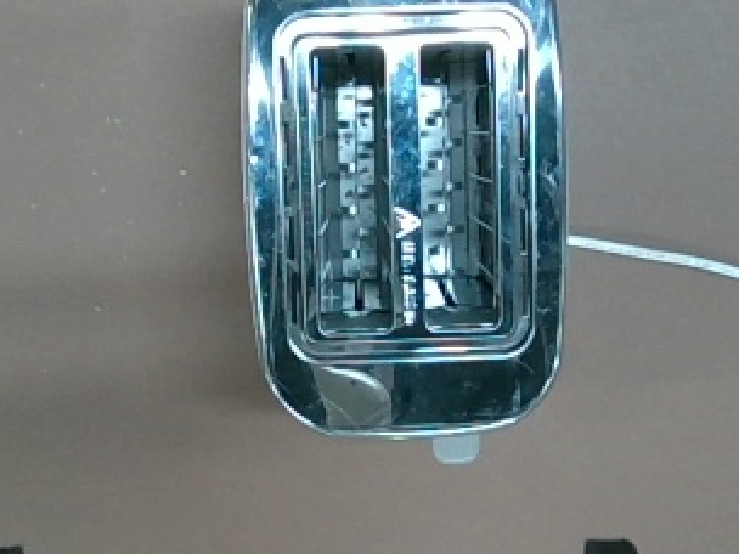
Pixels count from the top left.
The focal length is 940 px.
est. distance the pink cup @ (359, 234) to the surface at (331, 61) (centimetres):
pink cup not visible
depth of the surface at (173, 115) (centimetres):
62.0
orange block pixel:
no orange block visible
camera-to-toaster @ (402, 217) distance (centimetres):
45.2
